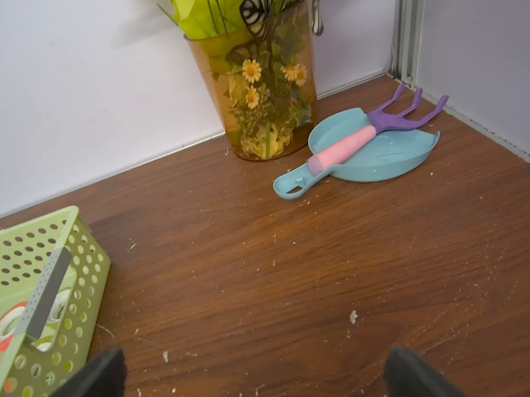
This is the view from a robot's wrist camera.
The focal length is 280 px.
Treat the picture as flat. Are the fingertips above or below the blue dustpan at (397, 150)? below
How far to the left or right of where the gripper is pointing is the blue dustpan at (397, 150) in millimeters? right by 182 mm
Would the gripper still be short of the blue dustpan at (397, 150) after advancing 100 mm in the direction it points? yes
